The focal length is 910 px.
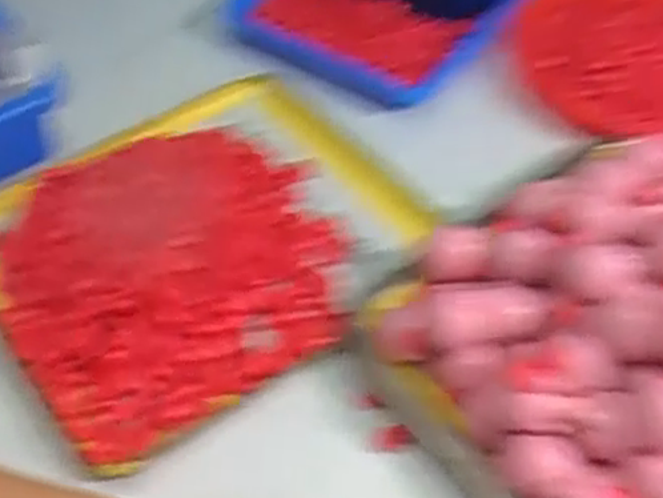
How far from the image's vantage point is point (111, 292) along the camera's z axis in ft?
1.606

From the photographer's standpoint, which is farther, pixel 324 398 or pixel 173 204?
pixel 173 204

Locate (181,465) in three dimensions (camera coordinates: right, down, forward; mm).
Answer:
(-73, 104, 446)

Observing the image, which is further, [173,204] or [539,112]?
[539,112]

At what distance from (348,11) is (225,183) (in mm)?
206

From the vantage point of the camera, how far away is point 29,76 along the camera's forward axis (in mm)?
521

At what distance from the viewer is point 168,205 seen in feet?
1.759

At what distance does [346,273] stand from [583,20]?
28.6cm

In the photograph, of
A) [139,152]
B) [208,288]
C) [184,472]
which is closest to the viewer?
[184,472]

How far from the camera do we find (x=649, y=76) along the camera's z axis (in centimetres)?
63.8

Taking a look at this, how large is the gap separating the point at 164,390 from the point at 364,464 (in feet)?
0.344

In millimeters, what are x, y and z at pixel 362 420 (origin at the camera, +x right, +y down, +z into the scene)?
(14, 85, 474)

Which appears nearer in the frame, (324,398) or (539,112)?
(324,398)

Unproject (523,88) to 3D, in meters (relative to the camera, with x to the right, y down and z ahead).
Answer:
(0.127, -0.108, 0.624)

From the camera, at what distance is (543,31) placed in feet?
2.164

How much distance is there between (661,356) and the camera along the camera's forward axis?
43.1 centimetres

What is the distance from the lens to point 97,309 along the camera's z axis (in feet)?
1.600

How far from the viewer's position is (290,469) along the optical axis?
0.453 meters

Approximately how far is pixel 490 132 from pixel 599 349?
0.736 ft

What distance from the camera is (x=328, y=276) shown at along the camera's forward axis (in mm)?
528

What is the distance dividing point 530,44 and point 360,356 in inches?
11.11

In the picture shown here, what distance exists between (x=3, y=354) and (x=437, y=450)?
0.760 feet

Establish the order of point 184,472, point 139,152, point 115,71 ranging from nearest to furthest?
point 184,472 → point 139,152 → point 115,71
